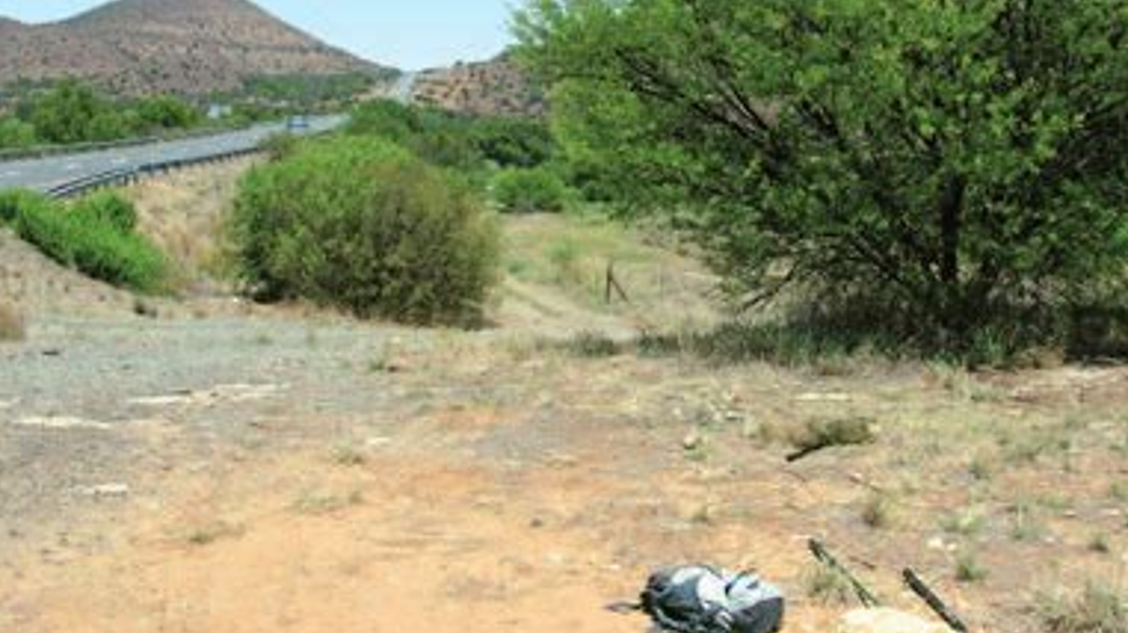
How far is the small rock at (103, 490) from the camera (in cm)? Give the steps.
Edges: (81, 490), (130, 489)
Actual span ≈ 35.1 cm
Span in pixels = √((130 − 81)² + (490 − 489)²) = 49 px
Focal length ≈ 1430 px
Depth = focal length × actual span ÷ span in pixels = 1430 × 35.1 ÷ 49 = 1024.3 cm
